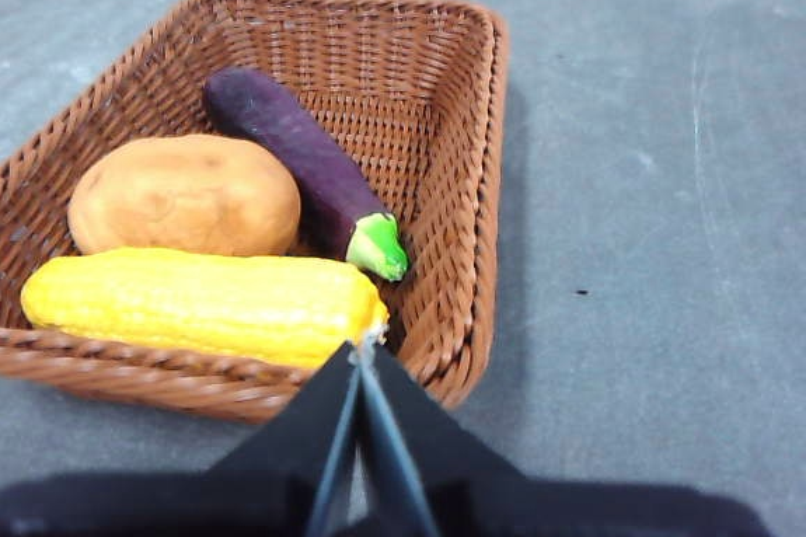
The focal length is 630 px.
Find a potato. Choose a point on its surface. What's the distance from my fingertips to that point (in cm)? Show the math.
Where the fingertips would meet: at (367, 354), depth ~ 13.4 cm
Potato: at (199, 192), depth ~ 23.5 cm
Ahead = object depth - fingertip depth = 23.5 - 13.4 = 10.1 cm
Right of the fingertips ~ -6.3 cm
Down from the fingertips ~ -4.1 cm
Distance = sqrt(ahead**2 + right**2 + down**2) = sqrt(10.1**2 + (-6.3)**2 + (-4.1)**2) = 12.6 cm
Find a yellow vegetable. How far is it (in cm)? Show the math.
Pixel: (275, 310)
Edge pixels: (21, 294), (388, 317)
Size in the image = sqrt((388 - 21)**2 + (317 - 294)**2) = 368 px
Real size ~ 13.3 cm
Distance = focal length * real size / size in the image = 630 * 13.3 / 368 = 22.8 cm
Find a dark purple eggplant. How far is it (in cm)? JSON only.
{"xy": [346, 220], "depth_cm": 25.9}
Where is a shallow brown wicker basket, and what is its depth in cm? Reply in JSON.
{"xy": [403, 76], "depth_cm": 39.1}
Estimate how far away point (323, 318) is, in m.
0.209
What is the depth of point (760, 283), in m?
0.292
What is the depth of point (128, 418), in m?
0.240
